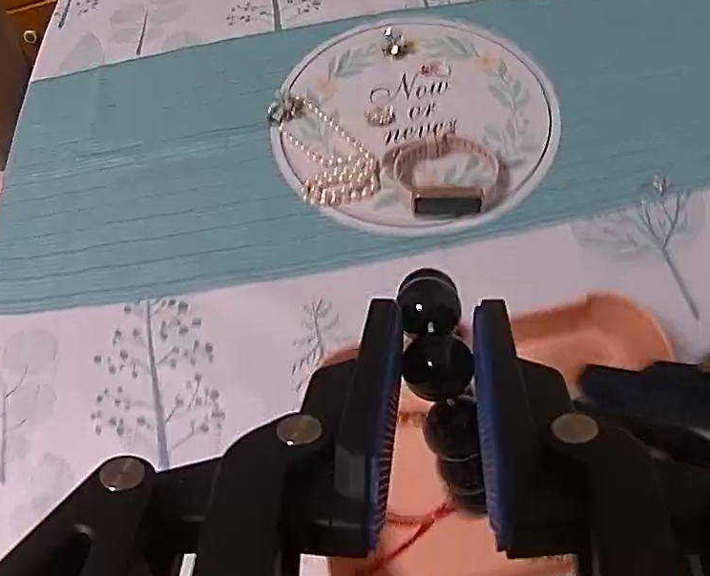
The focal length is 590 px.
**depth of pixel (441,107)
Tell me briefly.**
From the lens, pixel (441,107) is about 405 millimeters away.

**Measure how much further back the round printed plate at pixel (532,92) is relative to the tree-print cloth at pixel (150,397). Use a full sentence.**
The depth of the round printed plate at pixel (532,92) exceeds that of the tree-print cloth at pixel (150,397) by 70 millimeters.

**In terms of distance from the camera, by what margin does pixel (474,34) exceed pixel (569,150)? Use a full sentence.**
The depth of pixel (474,34) exceeds that of pixel (569,150) by 60 millimeters.

